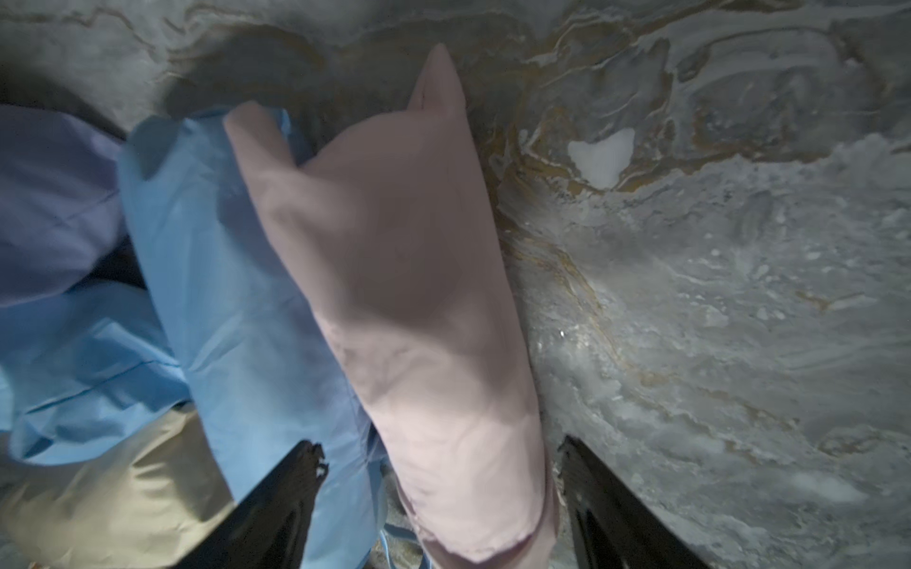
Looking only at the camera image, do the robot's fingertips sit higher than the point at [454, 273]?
No.
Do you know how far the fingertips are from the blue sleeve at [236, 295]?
About 7.6 centimeters.
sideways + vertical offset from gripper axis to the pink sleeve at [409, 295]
0.9 centimeters to the left, then 4.8 centimeters up.
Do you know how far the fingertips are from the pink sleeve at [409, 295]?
About 4.9 centimeters.
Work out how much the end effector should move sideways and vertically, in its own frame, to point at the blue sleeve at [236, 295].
6.0 centimeters to the left, then 4.3 centimeters up.
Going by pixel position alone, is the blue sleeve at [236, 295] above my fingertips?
Yes.
